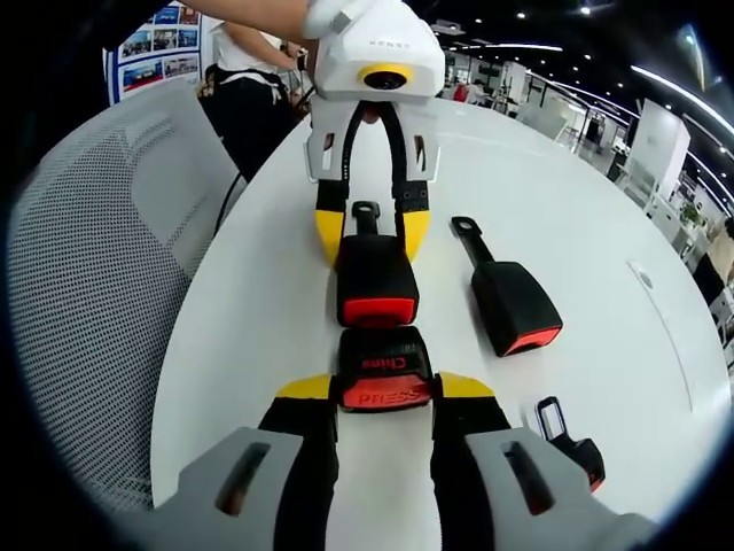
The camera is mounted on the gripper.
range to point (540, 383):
14 centimeters.
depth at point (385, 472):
10 centimeters.
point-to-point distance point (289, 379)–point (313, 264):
10 centimeters.
